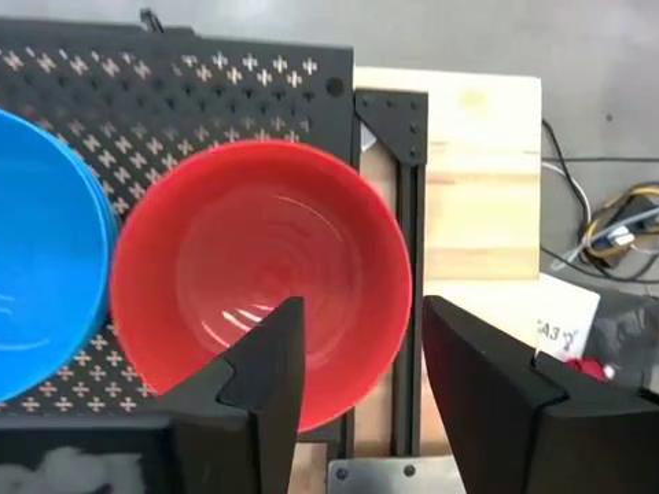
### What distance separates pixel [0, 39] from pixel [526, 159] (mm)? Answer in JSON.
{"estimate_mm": 383}

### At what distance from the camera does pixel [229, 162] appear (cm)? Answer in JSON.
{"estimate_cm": 18.7}

